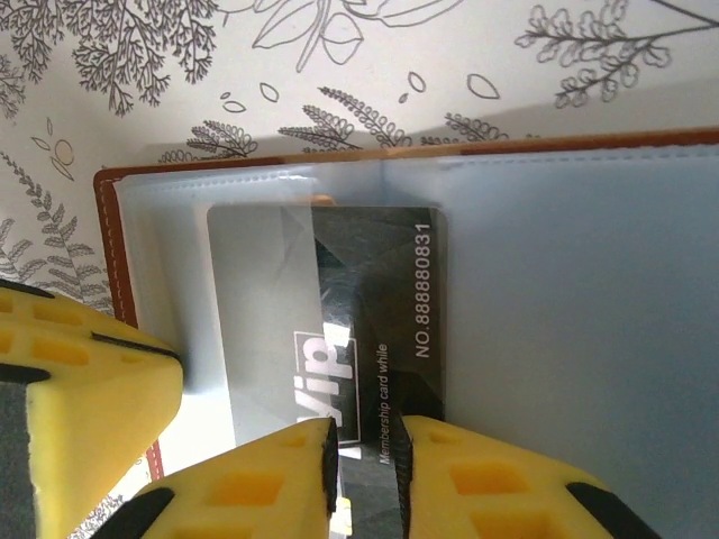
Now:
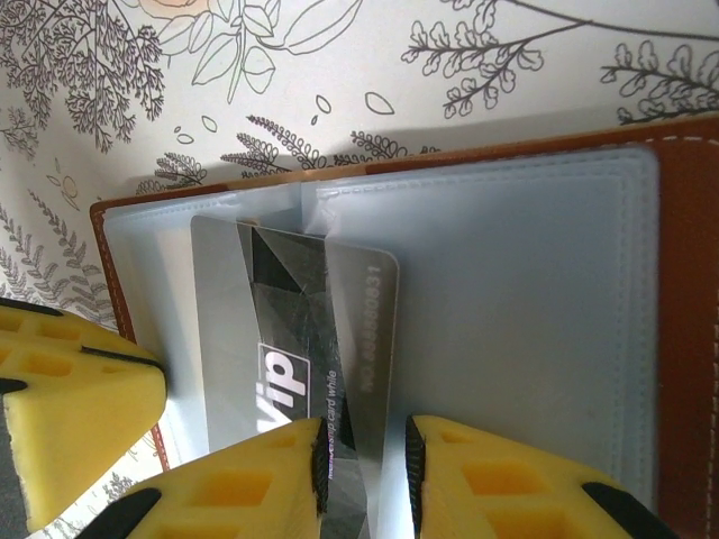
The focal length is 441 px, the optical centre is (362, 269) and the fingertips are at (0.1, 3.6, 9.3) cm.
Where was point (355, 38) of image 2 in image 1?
[464, 16]
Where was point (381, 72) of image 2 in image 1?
[490, 54]
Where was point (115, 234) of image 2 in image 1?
[125, 206]
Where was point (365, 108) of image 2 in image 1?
[466, 90]
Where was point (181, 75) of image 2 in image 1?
[239, 36]
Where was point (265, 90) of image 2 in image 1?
[347, 61]
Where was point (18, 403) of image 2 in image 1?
[43, 395]
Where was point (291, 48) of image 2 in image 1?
[386, 19]
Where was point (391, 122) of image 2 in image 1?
[494, 107]
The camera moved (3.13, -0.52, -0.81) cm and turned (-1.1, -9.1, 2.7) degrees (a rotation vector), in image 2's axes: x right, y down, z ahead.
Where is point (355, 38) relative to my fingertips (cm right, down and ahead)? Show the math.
In image 1: (464, 16)
Lens distortion: small
With the camera's turn undone = (464, 16) rotated by (1.1, 9.1, -2.7) degrees = (530, -15)
Parallax in x = 530 − 355 = 175 px
Pixels from centre = 530 − 362 = 168 px
Depth = (focal length × move right − pixels from centre × move ahead) / parallax = (441 × 3.13 − 168 × (-0.81)) / 175 = (1380.33 − (-136.08)) / 175 = 1516.41 / 175 = 8.7 cm
Right of the camera = (x − centre x) × depth / focal length = (355 − 362) × 8.7 / 441 = -0.1 cm
Down from the camera = (y − centre y) × depth / focal length = (38 − 269) × 8.7 / 441 = -4.6 cm
From the fingertips = (right, down, depth) − fingertips = (-0.1, -4.6, 8.7) − (0.1, 3.6, 9.3) = (-0.2, -8.2, -0.6) cm
If I closed now, would that point be between the fingertips? no
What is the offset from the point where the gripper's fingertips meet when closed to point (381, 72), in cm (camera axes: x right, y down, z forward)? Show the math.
In image 1: (490, 54)
Lens distortion: small
With the camera's turn undone = (490, 54) rotated by (1.1, 9.1, -2.7) degrees = (561, 22)
Parallax in x = 561 − 381 = 180 px
Pixels from centre = 561 − 362 = 199 px
Depth = (focal length × move right − pixels from centre × move ahead) / parallax = (441 × 3.13 − 199 × (-0.81)) / 180 = (1380.33 − (-161.19)) / 180 = 1541.52 / 180 = 8.6 cm
Right of the camera = (x − centre x) × depth / focal length = (381 − 362) × 8.6 / 441 = 0.4 cm
Down from the camera = (y − centre y) × depth / focal length = (72 − 269) × 8.6 / 441 = -3.8 cm
From the fingertips = (right, down, depth) − fingertips = (0.4, -3.8, 8.6) − (0.1, 3.6, 9.3) = (0.3, -7.4, -0.7) cm
If I closed now, would that point be between the fingertips? no
